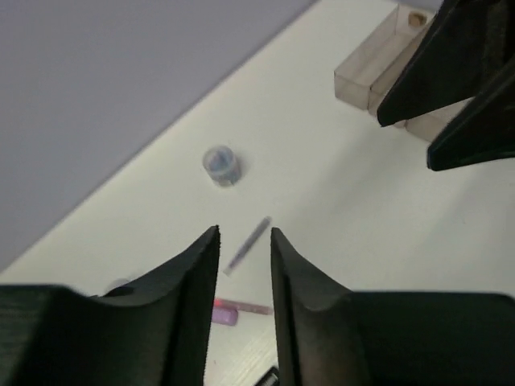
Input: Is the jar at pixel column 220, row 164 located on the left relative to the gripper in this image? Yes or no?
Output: yes
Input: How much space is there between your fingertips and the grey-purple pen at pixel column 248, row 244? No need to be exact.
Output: about 15 inches
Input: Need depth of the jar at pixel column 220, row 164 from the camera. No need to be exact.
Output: about 22 inches
